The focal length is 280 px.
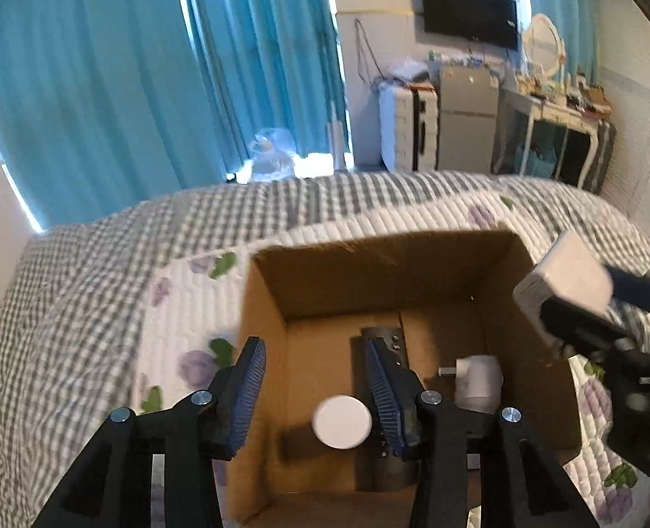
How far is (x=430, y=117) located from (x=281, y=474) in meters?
1.665

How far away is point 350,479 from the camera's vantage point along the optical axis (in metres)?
0.182

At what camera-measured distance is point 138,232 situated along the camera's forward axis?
1.282 feet

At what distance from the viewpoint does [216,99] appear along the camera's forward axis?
1.624 meters

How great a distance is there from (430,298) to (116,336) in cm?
33.9

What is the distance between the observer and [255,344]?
0.349 feet

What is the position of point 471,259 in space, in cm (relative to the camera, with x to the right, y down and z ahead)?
(12.6, -0.4, 22.0)

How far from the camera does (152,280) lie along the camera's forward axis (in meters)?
0.311

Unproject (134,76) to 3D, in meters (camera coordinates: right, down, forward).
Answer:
(-0.839, -0.855, 0.830)

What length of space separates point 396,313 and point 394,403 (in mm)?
202

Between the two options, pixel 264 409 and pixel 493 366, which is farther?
pixel 493 366

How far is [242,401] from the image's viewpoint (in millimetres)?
78

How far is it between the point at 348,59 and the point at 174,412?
2.002 meters

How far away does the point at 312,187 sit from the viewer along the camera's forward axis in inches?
16.74

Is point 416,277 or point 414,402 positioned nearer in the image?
point 414,402

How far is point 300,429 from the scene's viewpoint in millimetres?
213

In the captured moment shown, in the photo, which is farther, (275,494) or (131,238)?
(131,238)

